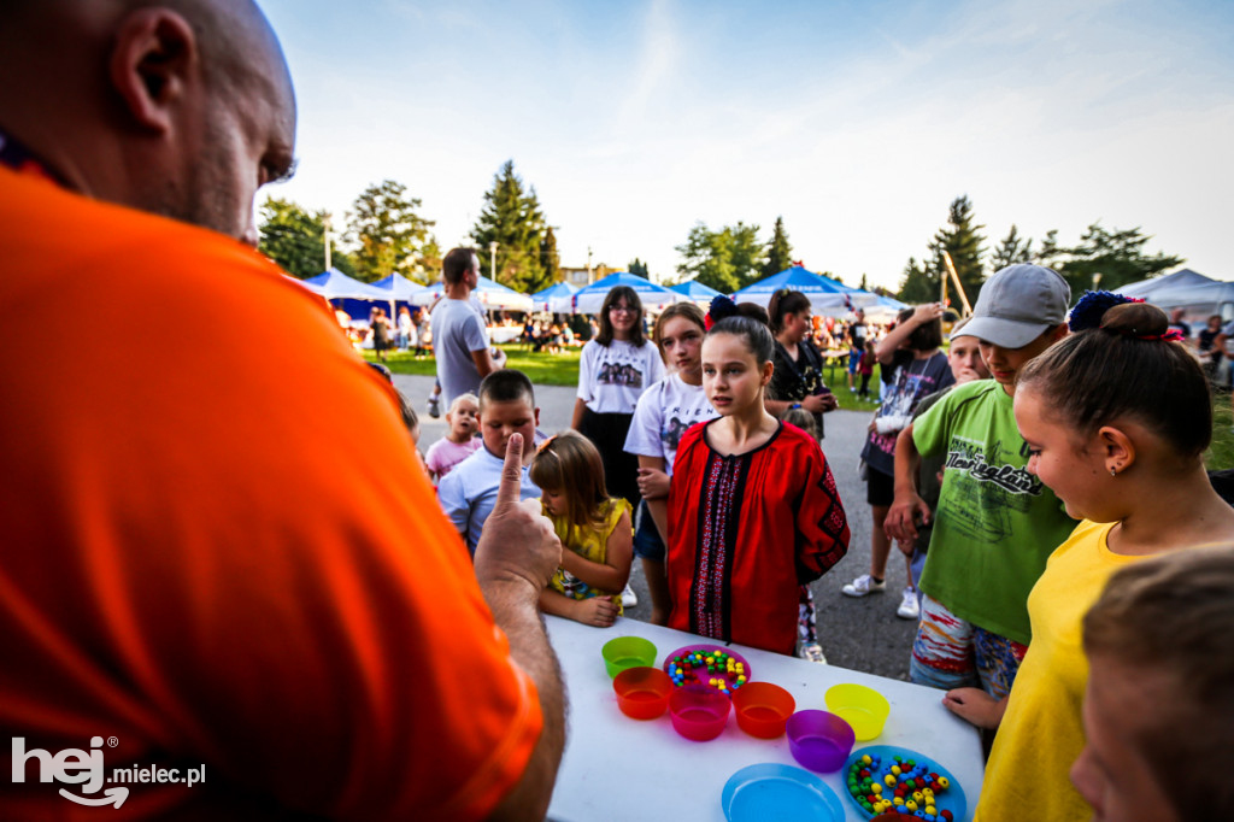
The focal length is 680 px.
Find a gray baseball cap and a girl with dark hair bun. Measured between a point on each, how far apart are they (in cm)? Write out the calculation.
Gray baseball cap: pixel (1020, 305), depth ~ 147.3 cm
Girl with dark hair bun: pixel (747, 504), depth ~ 148.0 cm
Gap across the image ~ 72.6 cm
Depth gap = 148.0 - 147.3 = 0.7 cm
Distance = sqrt(gap across the image**2 + depth gap**2) = sqrt(72.6**2 + 0.7**2) = 72.6 cm
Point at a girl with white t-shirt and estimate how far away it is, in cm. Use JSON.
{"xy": [665, 435], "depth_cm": 204.0}
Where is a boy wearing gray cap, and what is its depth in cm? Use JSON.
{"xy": [982, 501], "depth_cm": 139.0}
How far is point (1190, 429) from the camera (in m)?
0.93
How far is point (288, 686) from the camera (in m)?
0.51
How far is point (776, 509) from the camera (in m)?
1.44
